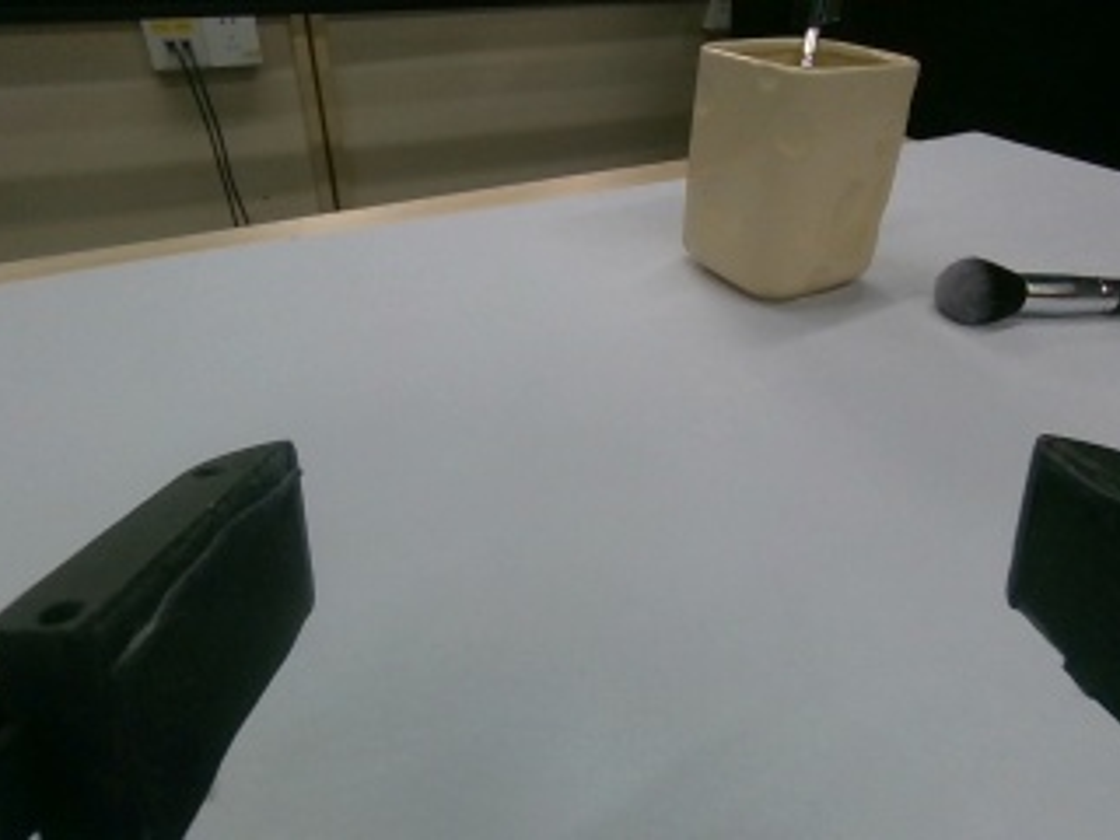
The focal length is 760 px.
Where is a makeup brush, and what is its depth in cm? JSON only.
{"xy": [985, 292], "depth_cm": 35.4}
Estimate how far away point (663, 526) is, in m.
0.242
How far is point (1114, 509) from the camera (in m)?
0.078
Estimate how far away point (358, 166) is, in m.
1.503
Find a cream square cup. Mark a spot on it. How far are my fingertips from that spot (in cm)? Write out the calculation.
Where the fingertips would meet: pixel (650, 471), depth ≈ 11.4 cm
Cream square cup: pixel (799, 127), depth ≈ 32.3 cm
Ahead = object depth - fingertip depth = 32.3 - 11.4 = 20.9 cm
Right of the fingertips ≈ 8.2 cm
Down from the fingertips ≈ -13.3 cm
Distance = sqrt(ahead^2 + right^2 + down^2) = sqrt(20.9^2 + 8.2^2 + (-13.3)^2) = 26.1 cm
